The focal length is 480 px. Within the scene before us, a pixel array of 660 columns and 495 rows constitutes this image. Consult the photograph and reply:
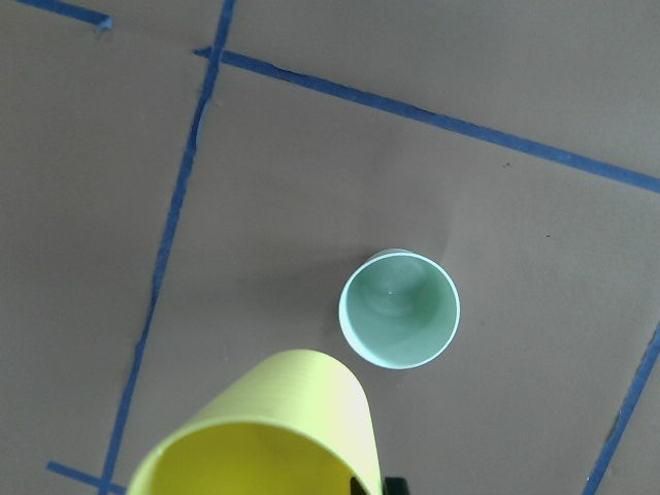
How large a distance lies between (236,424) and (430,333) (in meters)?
0.179

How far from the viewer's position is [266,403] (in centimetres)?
13.3

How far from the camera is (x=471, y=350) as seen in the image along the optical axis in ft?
1.270

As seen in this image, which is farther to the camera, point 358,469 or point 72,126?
point 72,126

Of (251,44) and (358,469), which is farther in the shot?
(251,44)

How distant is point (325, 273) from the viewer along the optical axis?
0.389m

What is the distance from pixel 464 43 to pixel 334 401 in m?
0.301

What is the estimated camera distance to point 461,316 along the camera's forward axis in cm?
38.4

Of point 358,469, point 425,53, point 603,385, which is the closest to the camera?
point 358,469

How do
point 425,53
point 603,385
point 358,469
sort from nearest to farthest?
1. point 358,469
2. point 425,53
3. point 603,385

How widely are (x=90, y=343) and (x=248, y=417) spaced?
354 mm

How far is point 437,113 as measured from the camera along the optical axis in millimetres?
363

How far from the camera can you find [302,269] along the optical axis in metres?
0.390

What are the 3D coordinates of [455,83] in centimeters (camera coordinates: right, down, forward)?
(9.3, -12.3, 35.9)

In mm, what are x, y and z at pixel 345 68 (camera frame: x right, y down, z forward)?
(11, -136, 365)

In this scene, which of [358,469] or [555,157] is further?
[555,157]

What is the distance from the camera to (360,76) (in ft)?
1.196

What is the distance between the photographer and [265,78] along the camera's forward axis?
0.371 m

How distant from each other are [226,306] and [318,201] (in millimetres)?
118

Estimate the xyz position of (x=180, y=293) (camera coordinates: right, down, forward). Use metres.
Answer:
(-0.127, 0.040, 0.404)

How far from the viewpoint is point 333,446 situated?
0.125m

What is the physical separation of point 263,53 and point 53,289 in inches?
10.64

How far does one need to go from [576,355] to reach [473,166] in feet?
0.565
